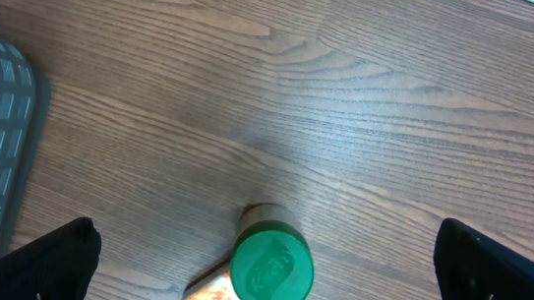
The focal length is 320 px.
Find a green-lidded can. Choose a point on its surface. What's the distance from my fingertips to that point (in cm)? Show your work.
Where the fingertips would meet: at (250, 236), depth ≈ 9.5 cm
Green-lidded can: at (270, 260), depth ≈ 24.3 cm
Ahead = object depth − fingertip depth = 24.3 − 9.5 = 14.8 cm
Right of the fingertips ≈ 1.4 cm
Down from the fingertips ≈ 7.0 cm
Straight-line distance = √(ahead² + right² + down²) = √(14.8² + 1.4² + 7.0²) = 16.4 cm
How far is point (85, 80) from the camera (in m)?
0.333
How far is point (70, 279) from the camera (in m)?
0.085
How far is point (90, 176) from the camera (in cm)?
33.2
